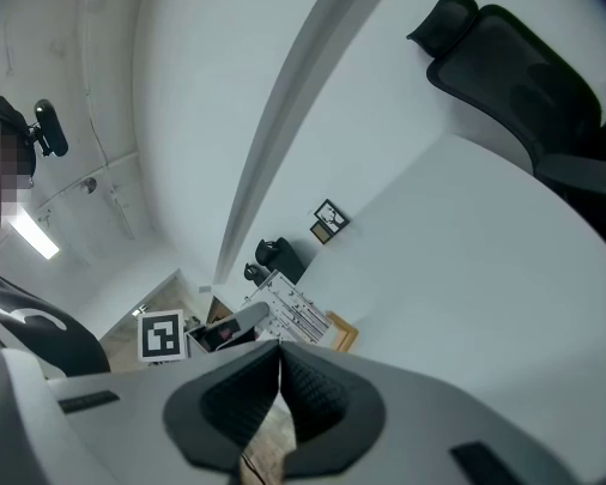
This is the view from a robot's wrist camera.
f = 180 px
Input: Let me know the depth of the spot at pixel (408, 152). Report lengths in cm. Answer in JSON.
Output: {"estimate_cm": 74.8}
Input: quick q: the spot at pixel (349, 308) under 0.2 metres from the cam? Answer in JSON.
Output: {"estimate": false}
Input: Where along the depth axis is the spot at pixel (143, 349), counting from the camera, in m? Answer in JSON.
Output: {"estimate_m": 0.156}
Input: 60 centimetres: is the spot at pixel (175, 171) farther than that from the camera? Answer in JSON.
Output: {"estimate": true}
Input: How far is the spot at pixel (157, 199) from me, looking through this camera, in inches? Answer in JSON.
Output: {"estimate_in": 76.4}
